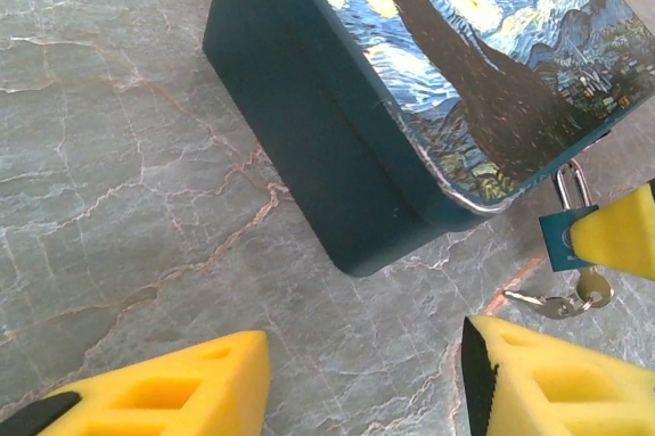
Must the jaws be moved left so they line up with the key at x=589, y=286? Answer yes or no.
No
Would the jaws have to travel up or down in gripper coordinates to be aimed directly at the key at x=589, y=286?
Down
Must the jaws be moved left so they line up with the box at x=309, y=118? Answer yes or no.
Yes
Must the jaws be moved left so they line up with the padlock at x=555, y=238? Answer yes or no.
No
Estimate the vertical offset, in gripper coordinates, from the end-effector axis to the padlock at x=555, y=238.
Down 3.6cm
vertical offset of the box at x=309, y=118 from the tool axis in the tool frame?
Up 2.5cm
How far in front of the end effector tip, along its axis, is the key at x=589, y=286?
9.3cm
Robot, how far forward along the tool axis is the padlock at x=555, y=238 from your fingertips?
9.3cm
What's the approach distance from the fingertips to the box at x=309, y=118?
7.0cm
